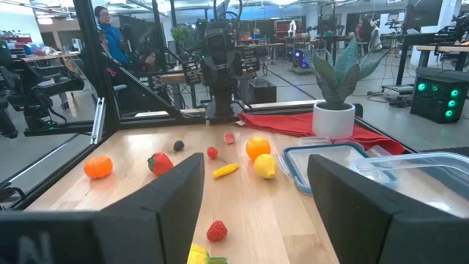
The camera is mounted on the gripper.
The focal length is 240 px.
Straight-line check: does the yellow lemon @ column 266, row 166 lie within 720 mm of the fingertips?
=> yes
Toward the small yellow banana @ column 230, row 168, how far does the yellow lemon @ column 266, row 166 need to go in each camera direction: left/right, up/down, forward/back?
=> 65 mm left / 11 mm down / 44 mm forward
